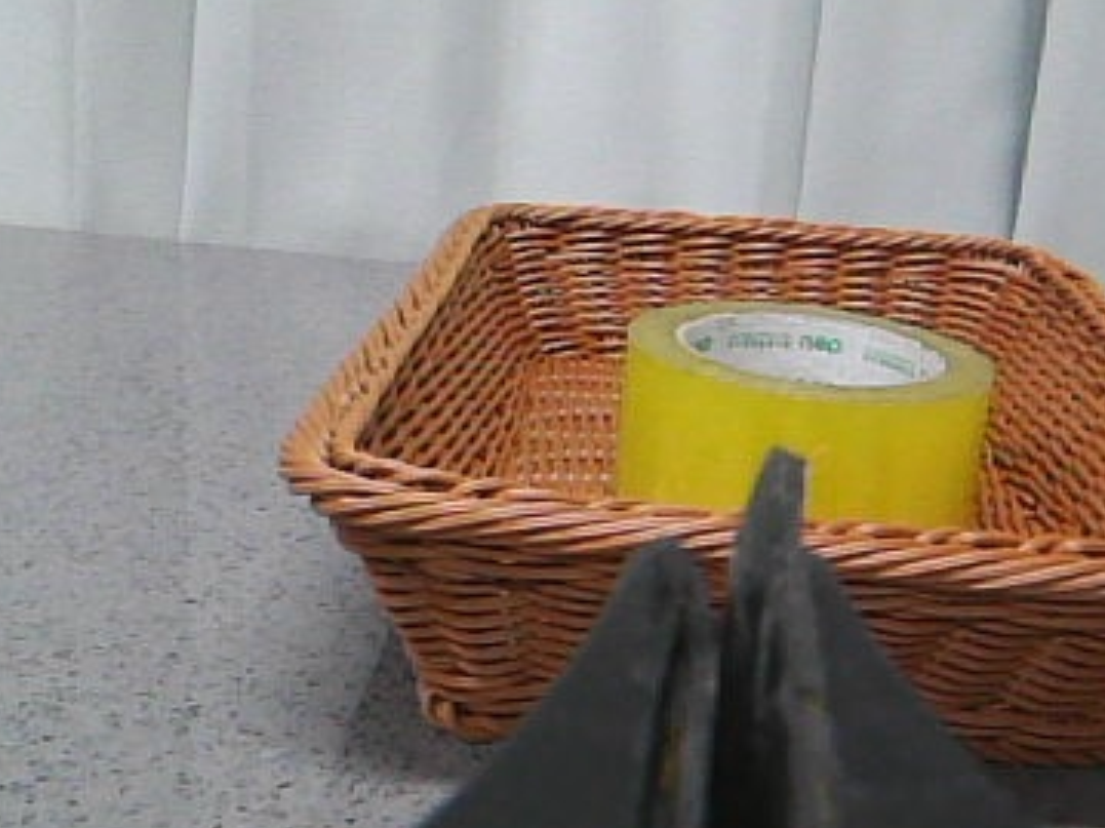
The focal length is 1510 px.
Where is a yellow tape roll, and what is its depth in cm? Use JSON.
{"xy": [727, 380], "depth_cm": 40.7}
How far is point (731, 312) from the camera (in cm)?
48.4
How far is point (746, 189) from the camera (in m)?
0.791
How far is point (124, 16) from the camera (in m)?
0.759
